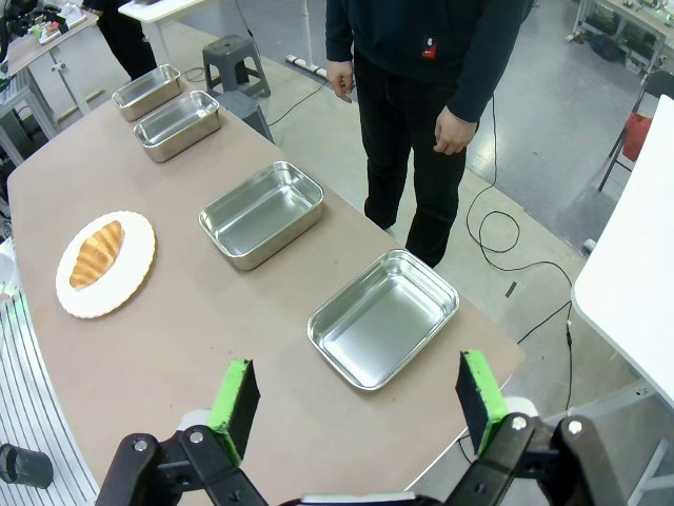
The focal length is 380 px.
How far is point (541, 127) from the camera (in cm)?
207.5
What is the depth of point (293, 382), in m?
0.49
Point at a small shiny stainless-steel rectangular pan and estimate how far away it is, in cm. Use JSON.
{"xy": [263, 215], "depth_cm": 64.2}
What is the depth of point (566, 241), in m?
1.61
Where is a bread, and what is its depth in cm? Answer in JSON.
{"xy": [99, 252], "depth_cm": 57.8}
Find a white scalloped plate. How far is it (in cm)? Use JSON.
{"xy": [101, 297], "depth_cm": 56.0}
